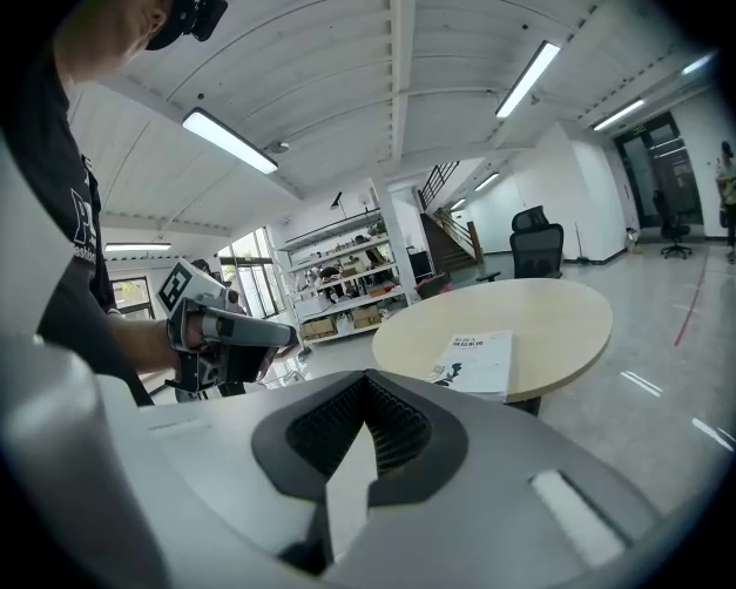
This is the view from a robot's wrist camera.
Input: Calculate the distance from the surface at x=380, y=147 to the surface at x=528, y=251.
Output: approximately 8.5 ft
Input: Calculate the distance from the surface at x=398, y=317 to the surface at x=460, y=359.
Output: approximately 1.9 ft
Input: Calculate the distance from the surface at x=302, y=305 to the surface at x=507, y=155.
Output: approximately 18.4 ft
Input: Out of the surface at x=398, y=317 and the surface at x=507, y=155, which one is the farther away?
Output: the surface at x=507, y=155
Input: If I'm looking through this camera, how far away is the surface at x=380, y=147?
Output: approximately 7.6 ft
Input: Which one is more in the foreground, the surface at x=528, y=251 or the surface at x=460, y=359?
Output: the surface at x=460, y=359
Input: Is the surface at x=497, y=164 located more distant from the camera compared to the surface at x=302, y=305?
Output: yes
